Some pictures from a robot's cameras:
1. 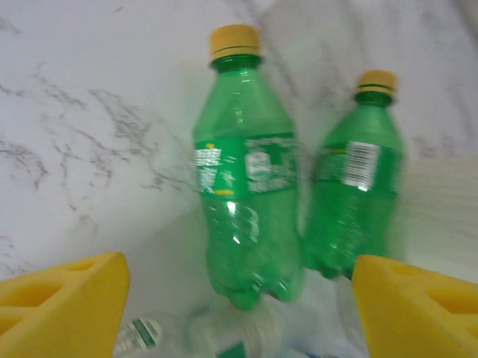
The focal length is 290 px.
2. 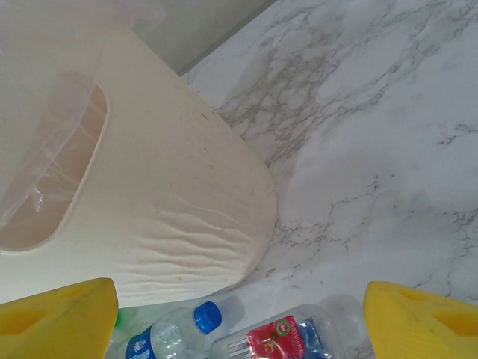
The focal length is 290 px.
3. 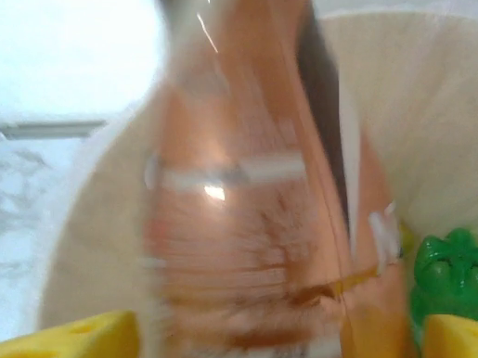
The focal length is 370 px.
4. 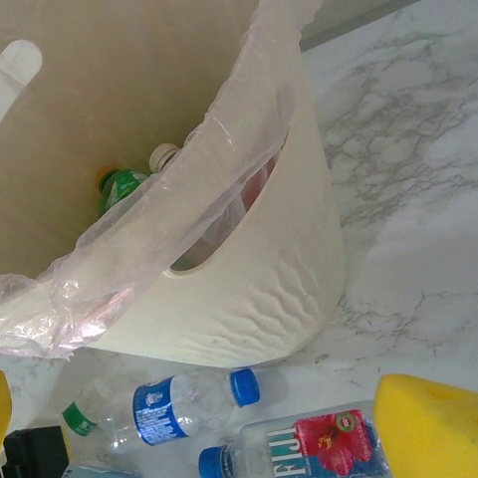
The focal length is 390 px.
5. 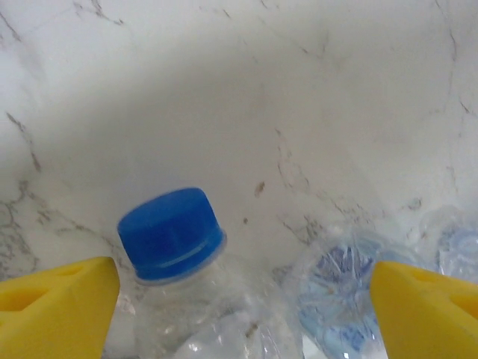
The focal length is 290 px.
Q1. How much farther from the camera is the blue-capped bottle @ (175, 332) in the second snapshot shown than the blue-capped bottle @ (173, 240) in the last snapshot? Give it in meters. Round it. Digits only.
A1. 0.23

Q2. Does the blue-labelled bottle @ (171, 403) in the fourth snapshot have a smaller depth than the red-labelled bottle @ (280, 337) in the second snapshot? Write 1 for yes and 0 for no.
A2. 0

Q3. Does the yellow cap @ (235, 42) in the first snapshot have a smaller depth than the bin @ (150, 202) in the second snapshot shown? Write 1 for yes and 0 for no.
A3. 1

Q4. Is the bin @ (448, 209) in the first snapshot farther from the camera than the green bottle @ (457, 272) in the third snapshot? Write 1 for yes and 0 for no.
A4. 0

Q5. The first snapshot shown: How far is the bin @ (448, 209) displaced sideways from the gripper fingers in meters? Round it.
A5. 0.15 right

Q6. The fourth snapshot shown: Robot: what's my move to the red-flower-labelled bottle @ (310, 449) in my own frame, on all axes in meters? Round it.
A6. 0.09 right / 0.19 down / 0.13 forward

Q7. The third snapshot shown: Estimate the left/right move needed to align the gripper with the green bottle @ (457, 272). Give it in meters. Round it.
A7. 0.13 right

